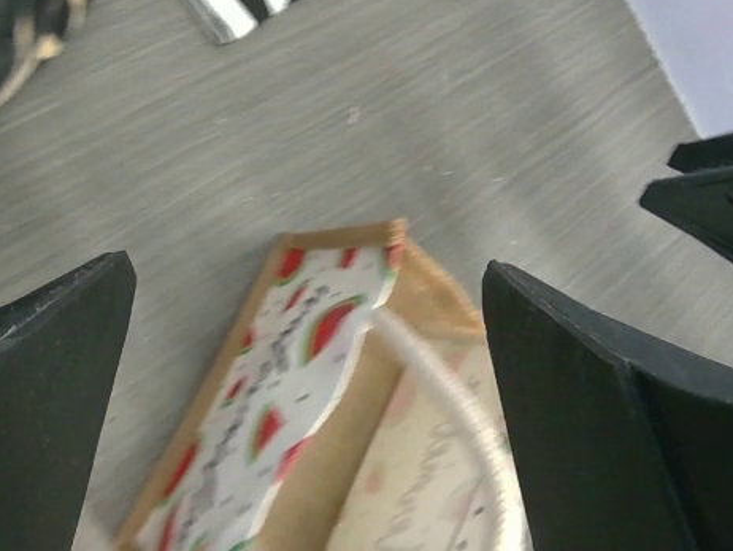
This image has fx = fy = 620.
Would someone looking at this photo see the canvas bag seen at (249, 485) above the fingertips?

no

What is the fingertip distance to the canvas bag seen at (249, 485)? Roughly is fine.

17 centimeters

